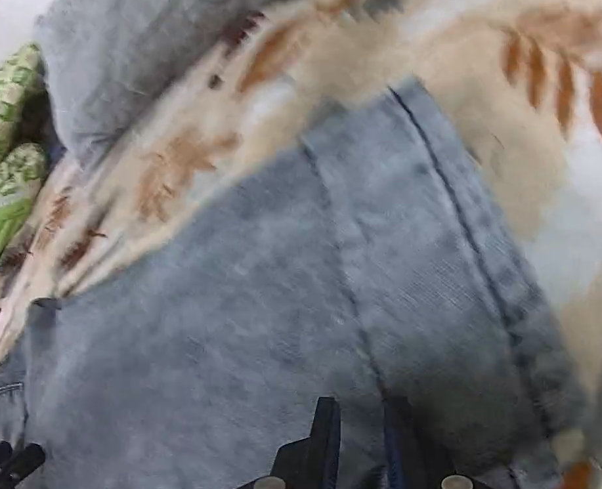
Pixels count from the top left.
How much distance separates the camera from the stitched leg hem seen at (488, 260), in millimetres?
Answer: 112 millimetres.
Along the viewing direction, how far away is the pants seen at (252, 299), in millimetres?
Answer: 173 millimetres.
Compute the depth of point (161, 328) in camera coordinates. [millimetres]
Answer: 203 millimetres.
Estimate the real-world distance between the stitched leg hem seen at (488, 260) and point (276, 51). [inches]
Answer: 13.8 inches.
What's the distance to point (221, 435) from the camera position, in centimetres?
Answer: 14.5 centimetres.
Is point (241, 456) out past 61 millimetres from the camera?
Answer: Yes.
